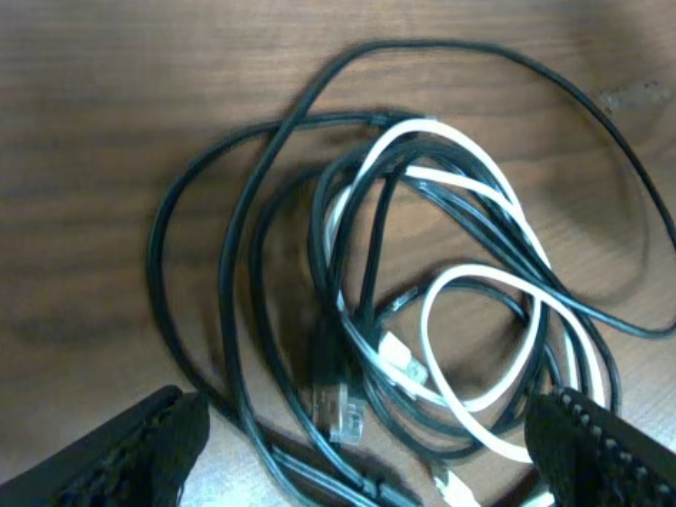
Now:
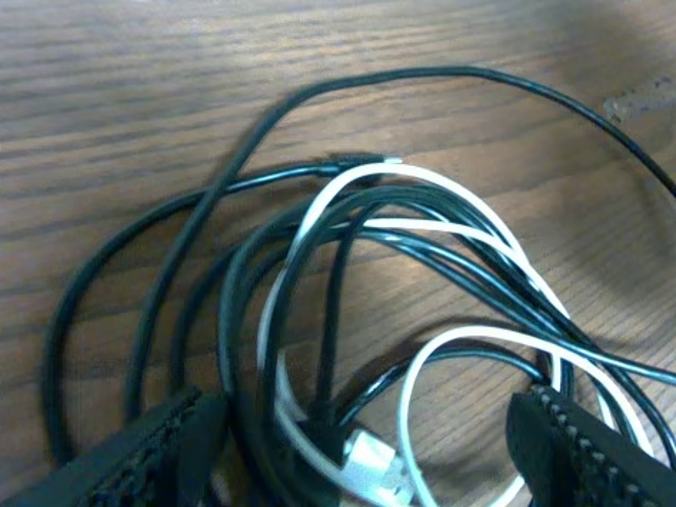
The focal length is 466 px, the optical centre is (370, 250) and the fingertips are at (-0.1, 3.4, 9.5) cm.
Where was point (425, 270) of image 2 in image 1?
[444, 217]
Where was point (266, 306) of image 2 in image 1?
[327, 226]
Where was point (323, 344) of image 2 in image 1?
[368, 264]
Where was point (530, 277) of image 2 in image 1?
[526, 234]
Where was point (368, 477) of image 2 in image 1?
[394, 366]
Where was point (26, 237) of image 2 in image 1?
[130, 145]
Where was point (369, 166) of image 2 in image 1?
[414, 122]
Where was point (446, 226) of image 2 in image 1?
[466, 182]
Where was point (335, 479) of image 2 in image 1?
[374, 362]
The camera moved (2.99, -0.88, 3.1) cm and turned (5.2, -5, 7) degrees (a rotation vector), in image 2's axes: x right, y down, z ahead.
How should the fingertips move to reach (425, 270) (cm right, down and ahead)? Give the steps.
Match in image 1: (444, 217)
Lens distortion: small
With the camera's turn undone = (444, 217) rotated by (-5.2, 5, -7) degrees = (484, 248)
Parallax in x = 484 − 425 = 59 px
Pixels from centre = 484 − 370 = 114 px
Depth = (focal length × move right − pixels from centre × move ahead) / parallax = (466 × 2.99 − 114 × 3.1) / 59 = (1393.34 − 353.4) / 59 = 1039.94 / 59 = 17.6 cm
Right of the camera = (x − centre x) × depth / focal length = (425 − 370) × 17.6 / 466 = 2.1 cm
Down from the camera = (y − centre y) × depth / focal length = (270 − 250) × 17.6 / 466 = 0.8 cm
Offset = (right, down, depth) − fingertips = (2.1, 0.8, 17.6) − (-0.1, 3.4, 9.5) = (2.2, -2.6, 8.1) cm
If I closed now, would that point be between the fingertips? no
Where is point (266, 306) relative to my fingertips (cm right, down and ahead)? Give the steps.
Match in image 1: (327, 226)
Lens distortion: small
With the camera's turn undone = (327, 226) rotated by (-5.2, 5, -7) degrees = (368, 271)
Parallax in x = 368 − 266 = 102 px
Pixels from centre = 368 − 370 = -2 px
Depth = (focal length × move right − pixels from centre × move ahead) / parallax = (466 × 2.99 − (-2) × 3.1) / 102 = (1393.34 − (-6.2)) / 102 = 1399.54 / 102 = 13.7 cm
Right of the camera = (x − centre x) × depth / focal length = (266 − 370) × 13.7 / 466 = -3.1 cm
Down from the camera = (y − centre y) × depth / focal length = (306 − 250) × 13.7 / 466 = 1.6 cm
Offset = (right, down, depth) − fingertips = (-3.1, 1.6, 13.7) − (-0.1, 3.4, 9.5) = (-3.0, -1.8, 4.2) cm
If I closed now, would that point be between the fingertips? no
